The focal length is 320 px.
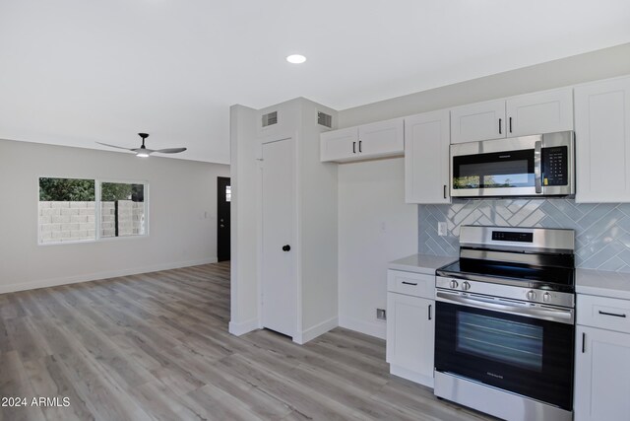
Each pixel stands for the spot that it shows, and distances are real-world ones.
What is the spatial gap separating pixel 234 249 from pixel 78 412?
1881 millimetres

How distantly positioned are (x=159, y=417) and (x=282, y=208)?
211cm

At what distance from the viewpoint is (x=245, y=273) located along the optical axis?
3729 mm

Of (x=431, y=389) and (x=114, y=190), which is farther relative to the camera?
(x=114, y=190)

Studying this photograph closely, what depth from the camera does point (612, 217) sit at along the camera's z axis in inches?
91.3

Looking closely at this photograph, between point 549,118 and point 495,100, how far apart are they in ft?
1.30

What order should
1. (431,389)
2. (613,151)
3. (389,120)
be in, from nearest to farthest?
(613,151) < (431,389) < (389,120)

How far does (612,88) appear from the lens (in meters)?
2.11

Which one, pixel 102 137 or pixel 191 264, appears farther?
pixel 191 264

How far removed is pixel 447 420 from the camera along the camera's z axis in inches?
86.7

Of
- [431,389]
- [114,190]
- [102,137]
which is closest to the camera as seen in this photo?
[431,389]

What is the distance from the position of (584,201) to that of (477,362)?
1.32m

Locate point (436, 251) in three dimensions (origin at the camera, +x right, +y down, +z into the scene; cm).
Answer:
(117, 40, 310)

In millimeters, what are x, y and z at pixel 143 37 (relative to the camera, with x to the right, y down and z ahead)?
(-1187, -1191, 2229)

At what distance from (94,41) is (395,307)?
3038 mm

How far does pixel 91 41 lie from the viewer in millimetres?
2275

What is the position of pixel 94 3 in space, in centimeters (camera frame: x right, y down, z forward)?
(-126, -118, 184)

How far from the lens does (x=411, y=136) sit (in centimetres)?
289

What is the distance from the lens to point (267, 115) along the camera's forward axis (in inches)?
147

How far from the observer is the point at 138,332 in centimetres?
375

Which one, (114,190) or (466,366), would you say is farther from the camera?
(114,190)

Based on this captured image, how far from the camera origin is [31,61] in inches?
102

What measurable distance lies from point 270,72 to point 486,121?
183cm
